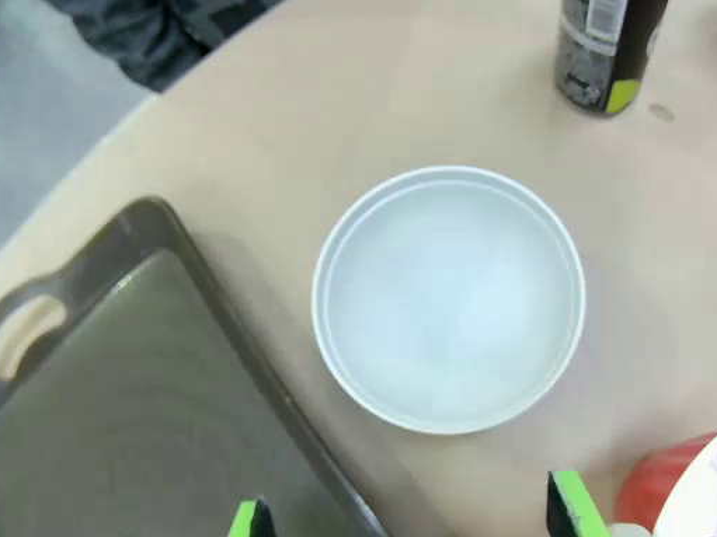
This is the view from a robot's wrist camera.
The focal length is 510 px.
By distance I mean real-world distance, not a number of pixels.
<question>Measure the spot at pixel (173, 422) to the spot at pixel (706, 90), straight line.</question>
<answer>384 millimetres</answer>
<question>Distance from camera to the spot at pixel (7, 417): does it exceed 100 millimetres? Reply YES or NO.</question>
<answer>YES</answer>
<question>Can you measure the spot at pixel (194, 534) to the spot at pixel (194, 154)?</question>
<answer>210 millimetres</answer>
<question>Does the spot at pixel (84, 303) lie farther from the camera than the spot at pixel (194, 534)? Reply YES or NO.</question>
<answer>YES</answer>
